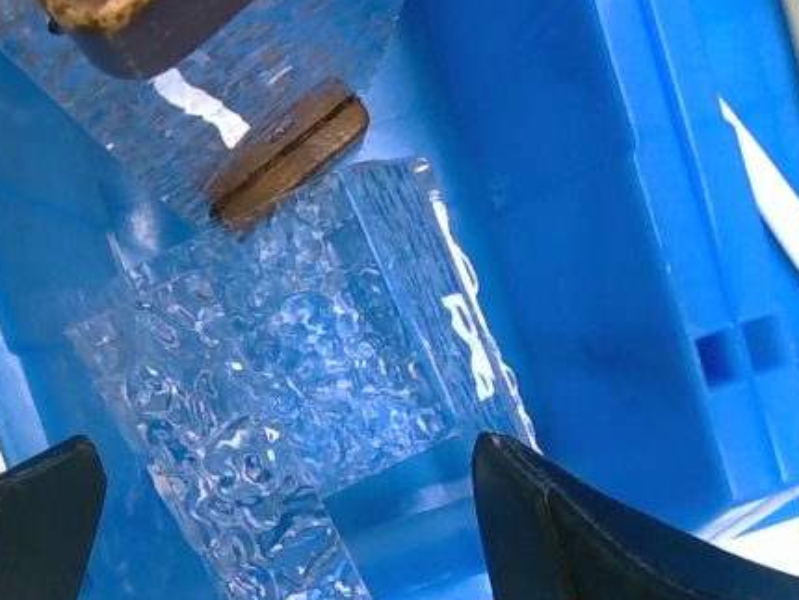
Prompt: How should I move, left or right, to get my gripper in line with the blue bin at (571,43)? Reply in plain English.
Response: Horizontally, the blue bin at (571,43) is offset from the gripper to the right.

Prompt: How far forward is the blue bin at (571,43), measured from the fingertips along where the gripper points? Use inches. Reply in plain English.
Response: In the gripper's forward direction, the gap from the tips to the blue bin at (571,43) measures 3 in.

